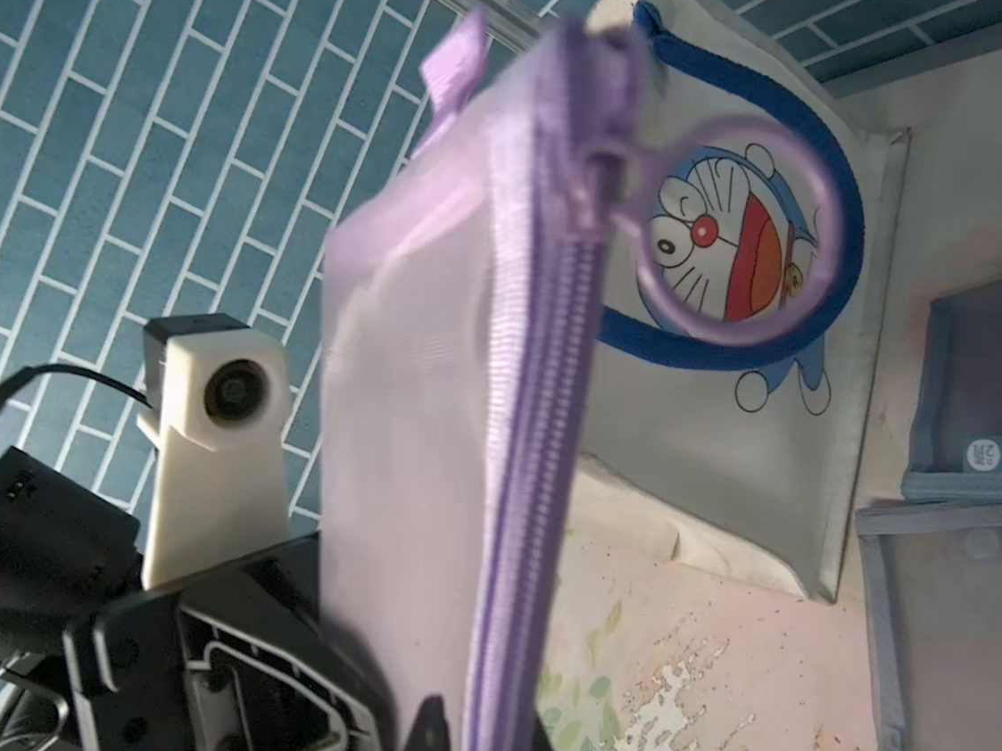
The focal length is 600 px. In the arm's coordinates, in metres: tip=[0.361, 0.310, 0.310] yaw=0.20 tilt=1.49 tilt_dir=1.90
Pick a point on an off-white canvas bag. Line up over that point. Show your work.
Off-white canvas bag: at (756, 410)
Going straight down, the gripper lands: right of the picture
Gap right in the picture ≈ -0.022 m
Gap up in the picture ≈ 0.224 m
Picture right, in the arm's axes = (cos(yaw), sin(yaw)) = (cos(0.20), sin(0.20)) = (0.980, 0.199)
Picture up, in the arm's axes = (-sin(yaw), cos(yaw)) = (-0.199, 0.980)
Move = gap right × picture right + gap up × picture up = -0.022 × (0.980, 0.199) + 0.224 × (-0.199, 0.980) = (-0.066, 0.215) m
Goal = tip + move = (0.361, 0.310) + (-0.066, 0.215) = (0.295, 0.525) m
Length of the move = √((-0.066)² + 0.215²) = 0.225 m
Lined up before the move (within 0.02 m)? 0.225 ≥ 0.02, so no
